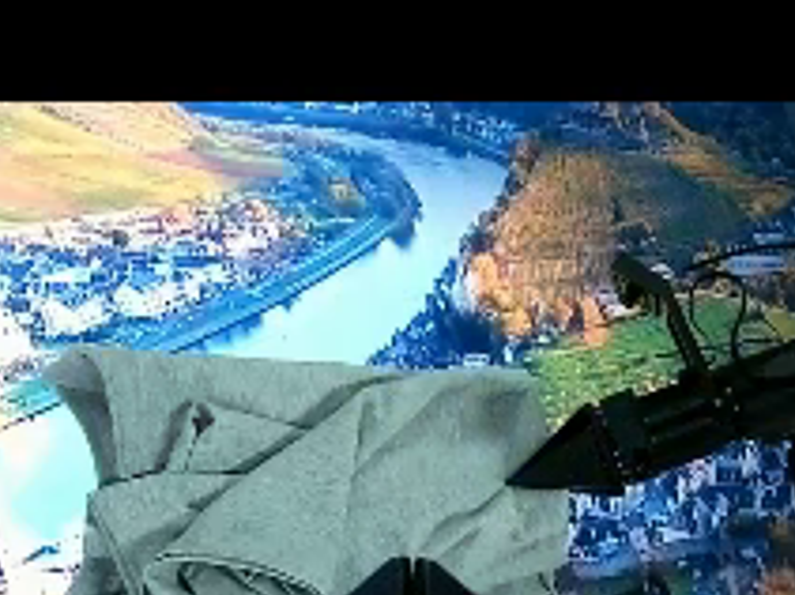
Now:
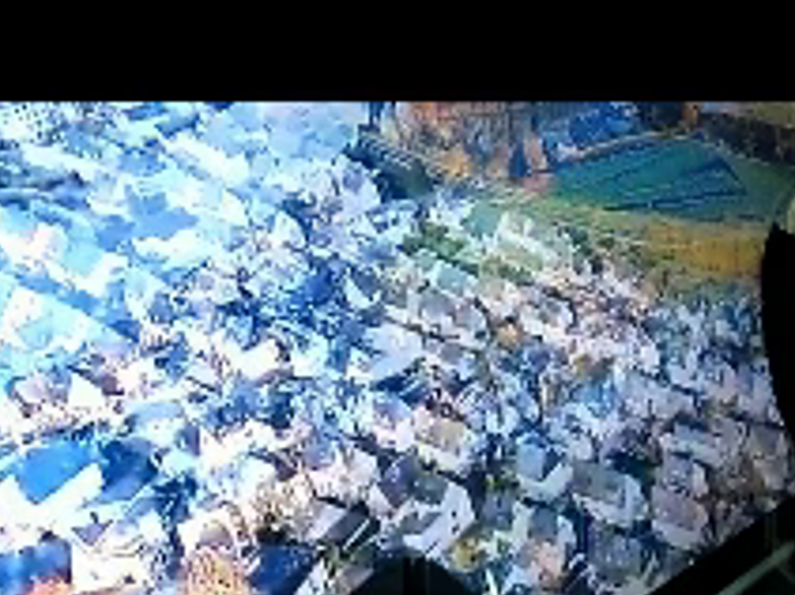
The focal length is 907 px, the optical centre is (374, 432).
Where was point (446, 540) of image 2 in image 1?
out of view
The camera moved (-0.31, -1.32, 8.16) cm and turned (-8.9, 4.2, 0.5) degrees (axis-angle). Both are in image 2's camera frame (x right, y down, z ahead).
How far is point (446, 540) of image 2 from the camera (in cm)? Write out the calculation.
Same point in image 1: out of view, so can't triangulate
Estimated depth ≈ 56.2 cm
